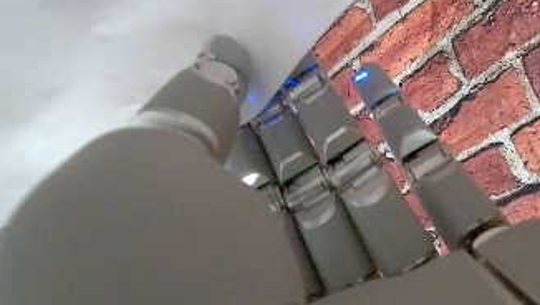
(1) From where this photo was taken, how far away is the spot at (x=444, y=32)?
Solution: 0.477 m
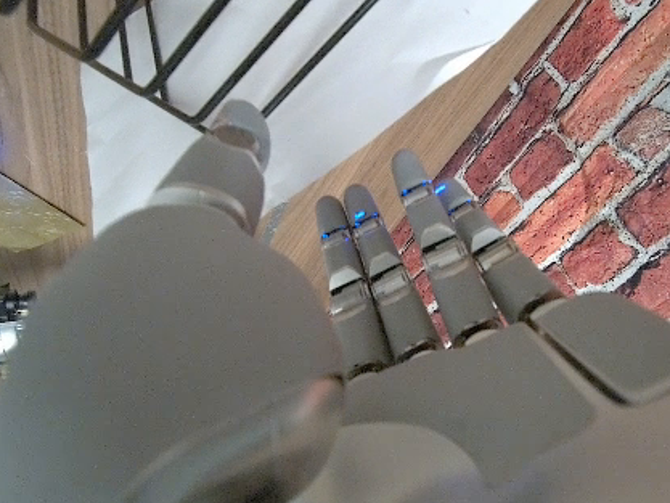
(2) From where this photo was taken, how far away is the spot at (x=657, y=140)?
Solution: 0.349 m
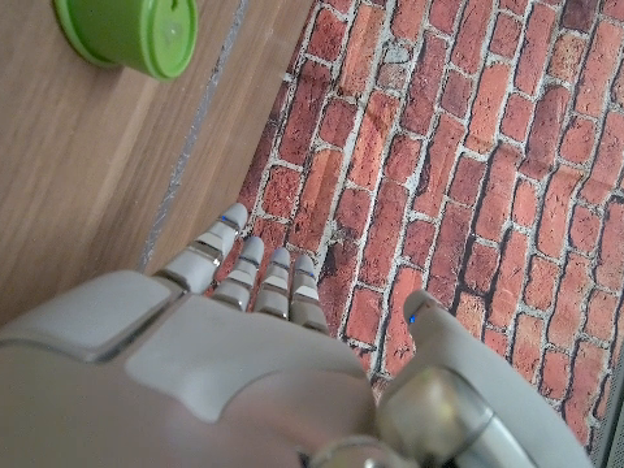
(3) From where this photo was taken, how far away is the spot at (x=255, y=169)?
Solution: 0.523 m
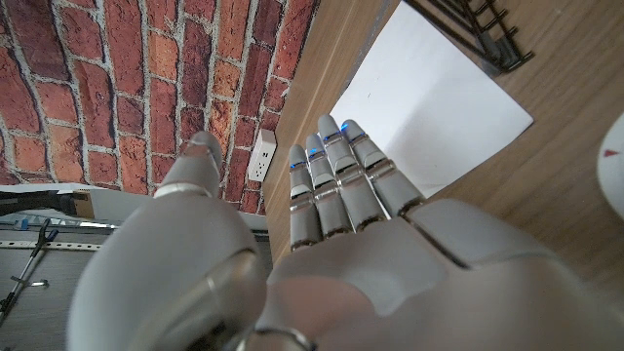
(4) From where this photo was taken, how far away is the spot at (x=505, y=216)?
Solution: 0.163 m
